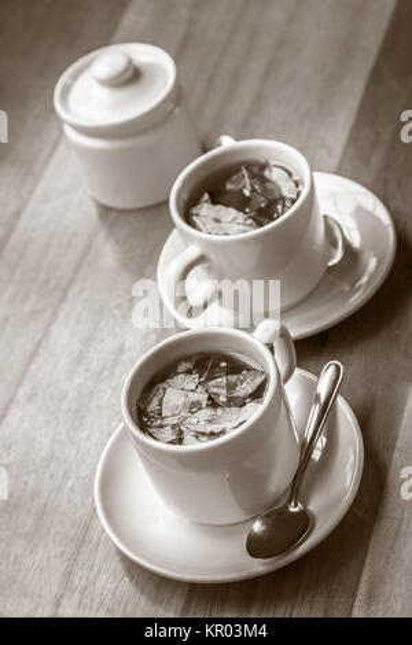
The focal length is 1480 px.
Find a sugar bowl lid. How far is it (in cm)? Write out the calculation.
Position in the image: (117, 89)
Endpoints: (55, 106), (175, 74)
Size in the image = √((175 - 55)² + (106 - 74)²) = 124 px
Physical size ≈ 7.9 cm
Distance = focal length · physical size / size in the image = 1480 · 7.9 / 124 = 94.3 cm
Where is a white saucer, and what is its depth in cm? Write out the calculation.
Position in the image: (224, 542)
Endpoints: (109, 534), (361, 463)
Size in the image = √((361 - 109)² + (534 - 463)²) = 262 px
Physical size ≈ 13.5 cm
Distance = focal length · physical size / size in the image = 1480 · 13.5 / 262 = 76.3 cm
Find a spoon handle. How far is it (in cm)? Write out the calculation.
Position in the image: (317, 420)
Endpoints: (291, 505), (335, 361)
Size in the image = √((335 - 291)² + (505 - 361)²) = 151 px
Physical size ≈ 7.9 cm
Distance = focal length · physical size / size in the image = 1480 · 7.9 / 151 = 77.4 cm
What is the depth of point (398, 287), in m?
0.858
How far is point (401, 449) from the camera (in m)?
0.776
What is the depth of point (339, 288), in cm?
85.3
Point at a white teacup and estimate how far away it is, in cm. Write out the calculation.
Position in the image: (230, 456)
Endpoints: (212, 523), (235, 330)
Size in the image = √((235 - 212)² + (523 - 330)²) = 194 px
Physical size ≈ 9.7 cm
Distance = focal length · physical size / size in the image = 1480 · 9.7 / 194 = 74.0 cm
